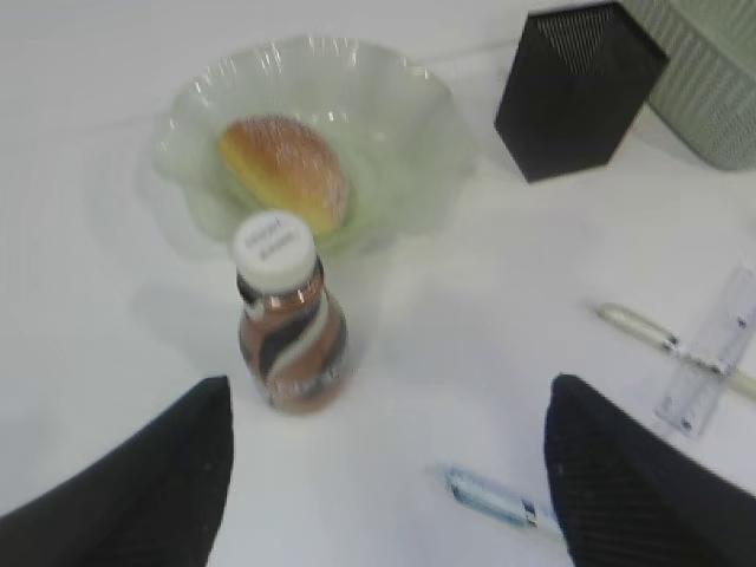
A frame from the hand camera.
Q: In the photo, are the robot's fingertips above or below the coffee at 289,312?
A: below
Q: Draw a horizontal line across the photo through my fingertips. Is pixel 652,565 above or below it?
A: below
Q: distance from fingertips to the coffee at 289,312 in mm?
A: 136
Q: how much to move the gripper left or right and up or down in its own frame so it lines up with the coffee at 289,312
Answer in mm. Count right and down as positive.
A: -41, 36
